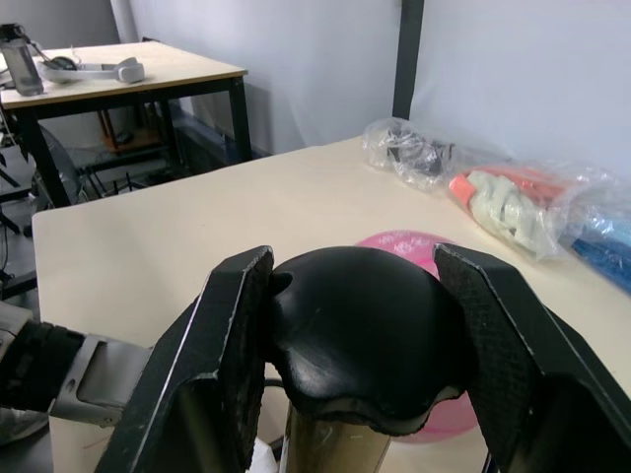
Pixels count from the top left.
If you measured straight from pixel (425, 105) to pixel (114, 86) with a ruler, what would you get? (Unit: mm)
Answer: 1046 mm
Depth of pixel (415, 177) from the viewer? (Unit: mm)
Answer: 741 mm.
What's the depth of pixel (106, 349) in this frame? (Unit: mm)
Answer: Pixel (106, 349) sits about 303 mm away.
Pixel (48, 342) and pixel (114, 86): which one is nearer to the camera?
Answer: Looks like pixel (48, 342).
